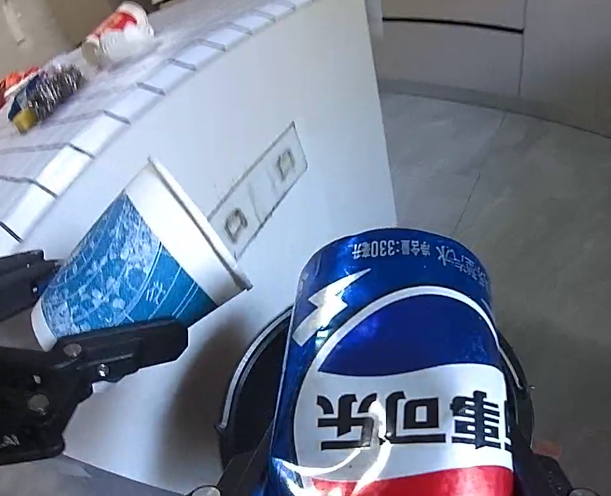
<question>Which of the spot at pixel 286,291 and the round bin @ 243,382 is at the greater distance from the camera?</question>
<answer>The spot at pixel 286,291</answer>
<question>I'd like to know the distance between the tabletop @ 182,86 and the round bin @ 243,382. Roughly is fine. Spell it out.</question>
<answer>Twenty-five centimetres</answer>
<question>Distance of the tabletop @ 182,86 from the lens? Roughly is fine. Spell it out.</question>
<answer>Thirty-one centimetres</answer>
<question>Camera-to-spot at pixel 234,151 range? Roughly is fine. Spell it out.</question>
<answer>Forty-one centimetres</answer>
